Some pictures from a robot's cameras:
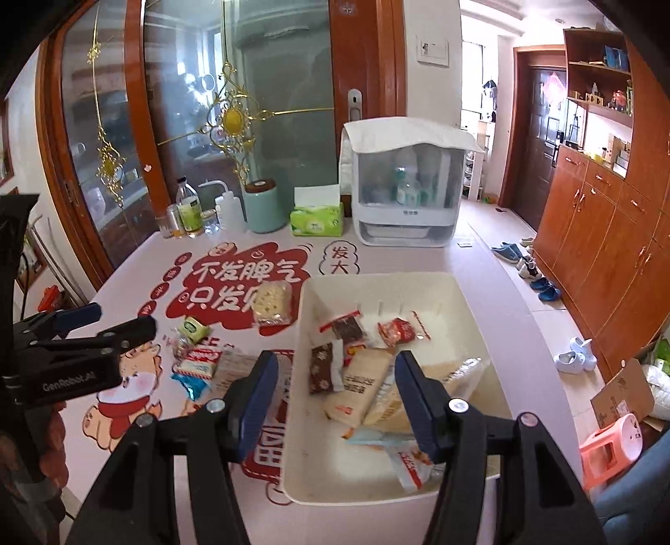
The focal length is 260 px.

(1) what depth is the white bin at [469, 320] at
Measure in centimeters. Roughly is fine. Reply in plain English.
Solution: 33 centimetres, roughly.
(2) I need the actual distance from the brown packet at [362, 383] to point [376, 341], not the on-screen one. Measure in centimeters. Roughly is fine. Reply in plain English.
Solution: About 10 centimetres.
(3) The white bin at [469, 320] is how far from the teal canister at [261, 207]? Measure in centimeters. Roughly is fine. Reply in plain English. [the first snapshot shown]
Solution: 56 centimetres
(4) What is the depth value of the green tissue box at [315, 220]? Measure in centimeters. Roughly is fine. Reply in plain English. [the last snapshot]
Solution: It's roughly 63 centimetres from the lens.
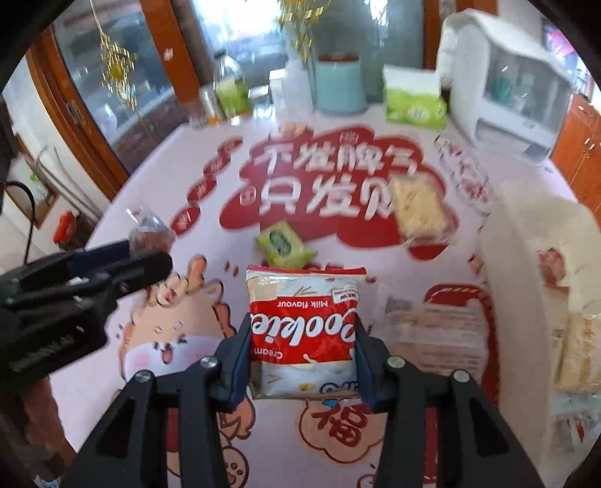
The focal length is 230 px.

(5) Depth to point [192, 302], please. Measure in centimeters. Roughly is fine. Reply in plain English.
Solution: That's 24 centimetres.
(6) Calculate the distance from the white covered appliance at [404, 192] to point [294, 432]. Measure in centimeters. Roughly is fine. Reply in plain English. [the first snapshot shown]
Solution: 50 centimetres or so.
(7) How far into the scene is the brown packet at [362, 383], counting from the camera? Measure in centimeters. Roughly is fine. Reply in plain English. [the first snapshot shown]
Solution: Roughly 32 centimetres from the viewpoint.
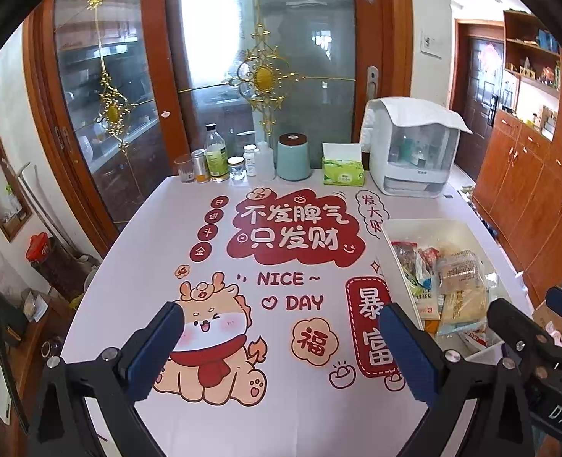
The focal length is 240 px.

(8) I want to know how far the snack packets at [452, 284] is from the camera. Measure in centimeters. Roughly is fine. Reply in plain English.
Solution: Depth: 34 centimetres.
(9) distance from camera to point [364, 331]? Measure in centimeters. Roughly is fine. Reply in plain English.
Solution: 37 centimetres.
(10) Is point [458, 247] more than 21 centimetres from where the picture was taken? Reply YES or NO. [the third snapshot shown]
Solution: YES
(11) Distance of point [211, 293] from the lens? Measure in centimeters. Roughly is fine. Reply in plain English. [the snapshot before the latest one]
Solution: Roughly 24 centimetres.
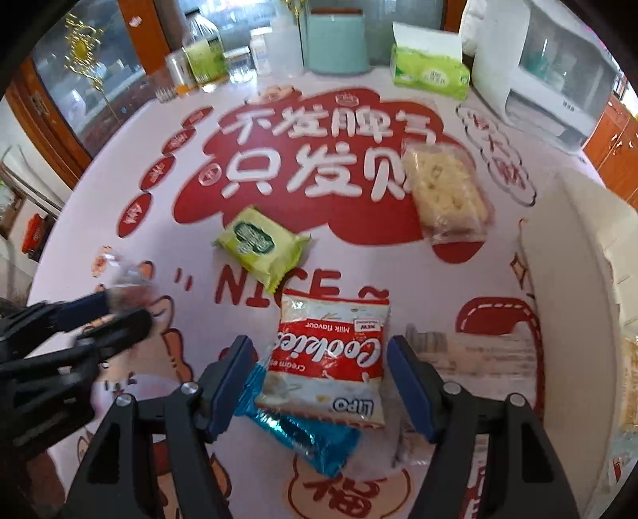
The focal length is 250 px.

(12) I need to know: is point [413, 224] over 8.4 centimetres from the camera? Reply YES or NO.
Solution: YES
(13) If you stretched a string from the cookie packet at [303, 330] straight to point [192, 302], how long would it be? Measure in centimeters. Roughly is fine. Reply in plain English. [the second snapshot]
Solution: 19 centimetres
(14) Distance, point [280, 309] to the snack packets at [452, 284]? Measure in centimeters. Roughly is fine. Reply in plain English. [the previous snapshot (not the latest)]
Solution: Around 33 centimetres.
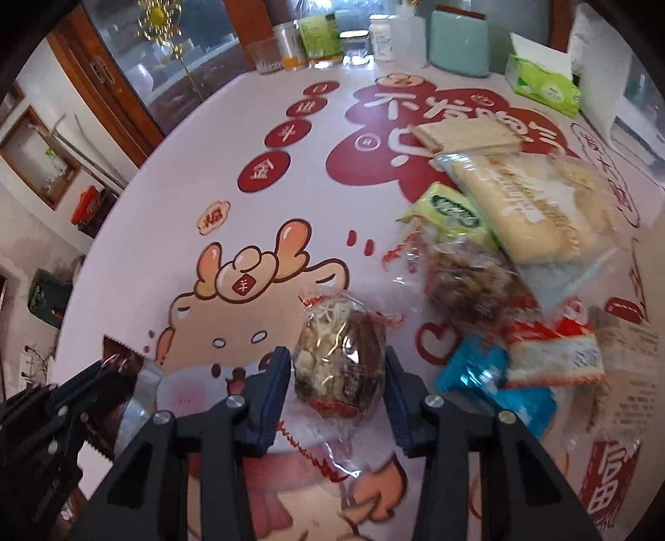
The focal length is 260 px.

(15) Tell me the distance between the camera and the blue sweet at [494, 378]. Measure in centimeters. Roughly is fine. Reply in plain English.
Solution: It's about 11 centimetres away.
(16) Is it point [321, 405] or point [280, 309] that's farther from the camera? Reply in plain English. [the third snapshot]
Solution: That would be point [280, 309].
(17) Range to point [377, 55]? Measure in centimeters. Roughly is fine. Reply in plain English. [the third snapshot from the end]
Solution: It's 55 centimetres away.
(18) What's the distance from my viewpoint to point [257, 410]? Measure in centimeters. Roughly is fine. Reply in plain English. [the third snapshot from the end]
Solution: It's 27 centimetres away.
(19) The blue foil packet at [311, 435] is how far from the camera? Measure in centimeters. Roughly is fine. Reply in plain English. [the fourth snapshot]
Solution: Maybe 11 centimetres.
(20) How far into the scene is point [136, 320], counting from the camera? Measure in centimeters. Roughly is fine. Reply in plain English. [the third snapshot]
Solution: I'd estimate 39 centimetres.
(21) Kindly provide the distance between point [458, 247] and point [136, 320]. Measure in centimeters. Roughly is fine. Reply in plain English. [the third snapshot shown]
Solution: Around 76 centimetres, point to point.
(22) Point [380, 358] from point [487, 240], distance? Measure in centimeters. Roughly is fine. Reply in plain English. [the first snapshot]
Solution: It comes to 218 centimetres.
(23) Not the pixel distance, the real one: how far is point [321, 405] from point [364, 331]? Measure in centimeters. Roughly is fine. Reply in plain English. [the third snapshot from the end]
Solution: 15 centimetres
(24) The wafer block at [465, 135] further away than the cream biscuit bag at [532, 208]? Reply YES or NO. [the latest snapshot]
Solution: YES
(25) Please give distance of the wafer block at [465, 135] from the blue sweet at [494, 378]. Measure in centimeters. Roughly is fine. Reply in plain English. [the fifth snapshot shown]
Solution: They're about 21 centimetres apart.
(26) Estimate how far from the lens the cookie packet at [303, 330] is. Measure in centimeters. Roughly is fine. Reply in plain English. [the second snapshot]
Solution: It's 10 centimetres away.
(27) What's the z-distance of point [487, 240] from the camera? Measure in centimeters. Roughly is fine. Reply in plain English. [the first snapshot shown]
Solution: The camera is 200 centimetres from point [487, 240].
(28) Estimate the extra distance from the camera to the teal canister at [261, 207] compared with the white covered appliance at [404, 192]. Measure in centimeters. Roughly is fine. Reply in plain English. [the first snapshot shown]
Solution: By about 12 centimetres.
